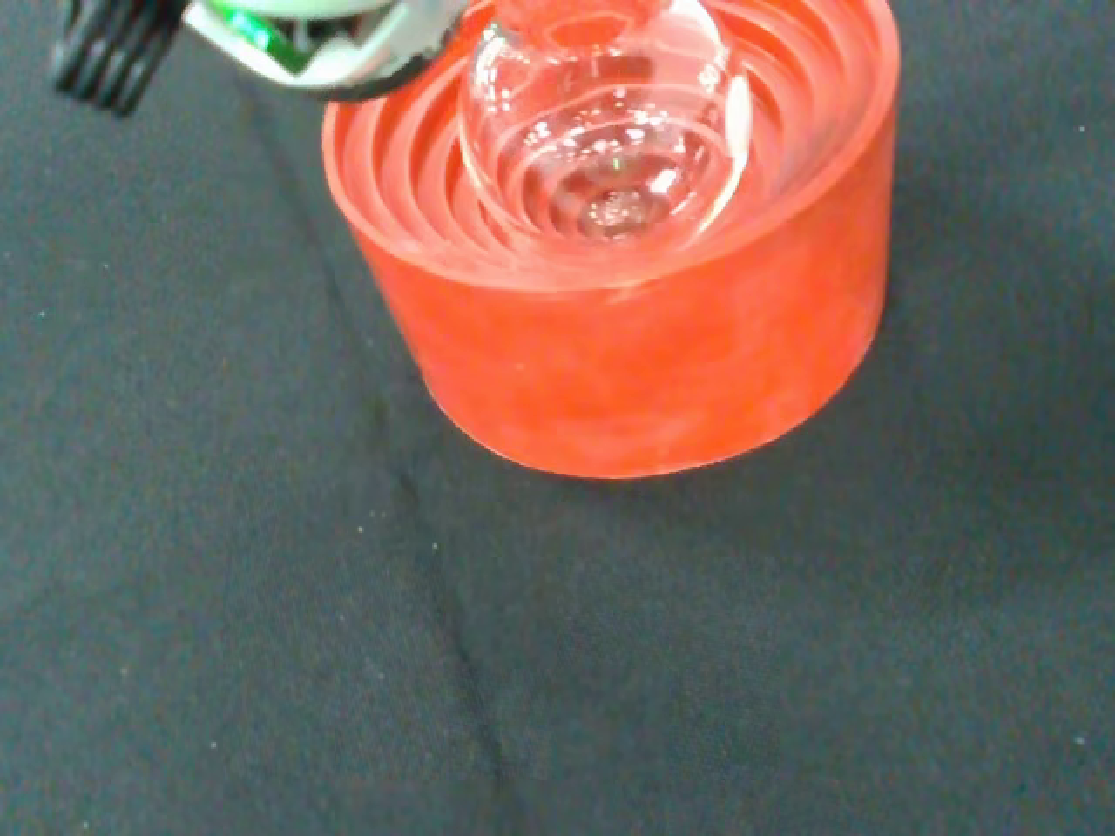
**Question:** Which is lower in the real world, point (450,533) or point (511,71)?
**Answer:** point (450,533)

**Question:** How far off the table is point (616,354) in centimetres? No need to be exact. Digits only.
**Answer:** 3

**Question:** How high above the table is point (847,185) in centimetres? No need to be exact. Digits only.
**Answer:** 5

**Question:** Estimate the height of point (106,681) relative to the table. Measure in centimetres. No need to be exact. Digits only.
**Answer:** 0

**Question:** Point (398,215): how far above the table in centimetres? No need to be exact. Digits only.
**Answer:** 4

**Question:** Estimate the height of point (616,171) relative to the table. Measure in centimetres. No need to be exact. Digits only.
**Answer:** 4

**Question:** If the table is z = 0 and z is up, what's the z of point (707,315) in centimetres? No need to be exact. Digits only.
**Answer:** 4

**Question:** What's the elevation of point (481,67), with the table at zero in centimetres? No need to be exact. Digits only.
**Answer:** 6

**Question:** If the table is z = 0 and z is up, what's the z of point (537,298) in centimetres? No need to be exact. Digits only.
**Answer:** 5

